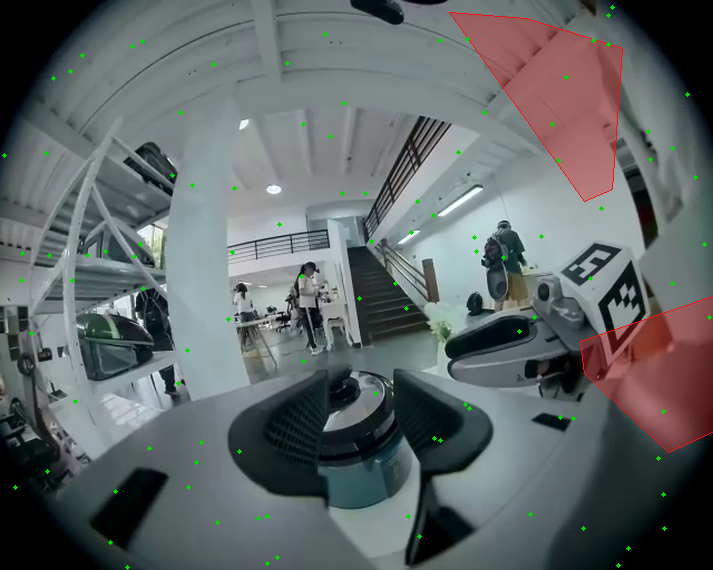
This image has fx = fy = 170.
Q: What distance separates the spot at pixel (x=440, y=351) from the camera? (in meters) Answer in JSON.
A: {"result_m": 0.54}
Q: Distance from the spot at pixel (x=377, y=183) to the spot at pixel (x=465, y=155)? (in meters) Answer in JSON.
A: {"result_m": 6.19}
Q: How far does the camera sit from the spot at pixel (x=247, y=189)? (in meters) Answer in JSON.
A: {"result_m": 5.79}
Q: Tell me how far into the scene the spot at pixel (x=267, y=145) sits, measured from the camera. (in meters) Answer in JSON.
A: {"result_m": 4.11}
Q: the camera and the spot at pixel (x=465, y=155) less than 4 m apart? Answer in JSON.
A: {"result": true}
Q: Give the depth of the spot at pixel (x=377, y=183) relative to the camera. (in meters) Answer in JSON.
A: {"result_m": 6.94}
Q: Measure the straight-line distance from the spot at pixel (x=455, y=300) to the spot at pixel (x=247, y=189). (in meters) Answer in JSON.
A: {"result_m": 8.66}
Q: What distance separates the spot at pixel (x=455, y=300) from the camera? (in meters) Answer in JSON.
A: {"result_m": 3.99}
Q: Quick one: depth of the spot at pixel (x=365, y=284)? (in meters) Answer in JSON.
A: {"result_m": 4.37}
